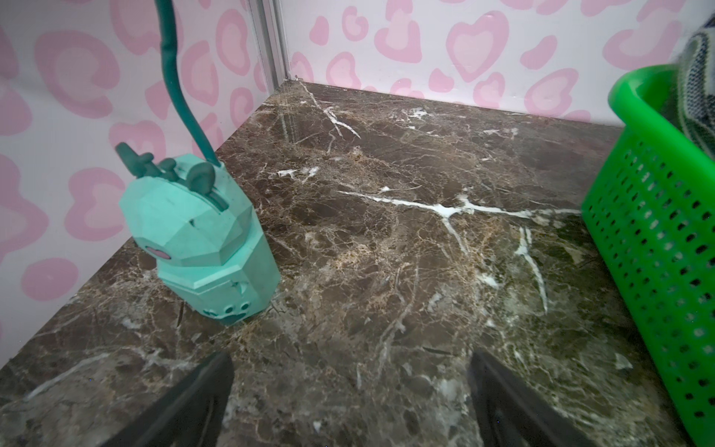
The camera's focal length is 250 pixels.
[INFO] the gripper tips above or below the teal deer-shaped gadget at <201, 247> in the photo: below
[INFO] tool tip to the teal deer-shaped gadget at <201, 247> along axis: 1.5 in
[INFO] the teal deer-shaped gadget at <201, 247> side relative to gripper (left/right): left
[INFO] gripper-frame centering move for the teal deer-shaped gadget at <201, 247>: 2.8 in to the left, 1.0 in up
